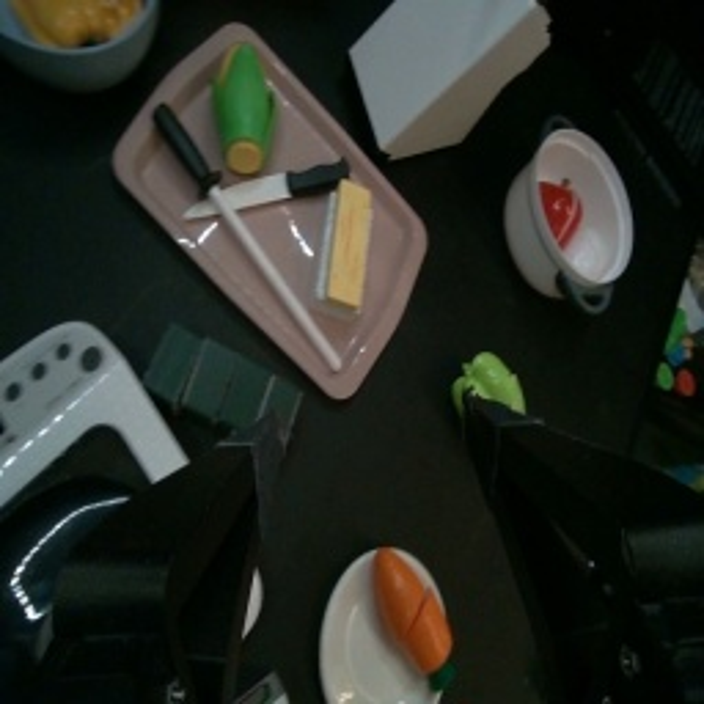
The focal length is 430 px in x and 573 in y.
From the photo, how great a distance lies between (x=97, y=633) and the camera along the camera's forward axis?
6.9 centimetres

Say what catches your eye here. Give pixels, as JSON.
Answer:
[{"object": "white bowl", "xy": [565, 207]}, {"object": "tabletop", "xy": [455, 565]}]

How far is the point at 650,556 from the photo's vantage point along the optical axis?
0.071 metres

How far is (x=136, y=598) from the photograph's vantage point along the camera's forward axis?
6.9 centimetres

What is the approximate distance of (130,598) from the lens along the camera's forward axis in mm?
69

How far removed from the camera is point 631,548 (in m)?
0.071
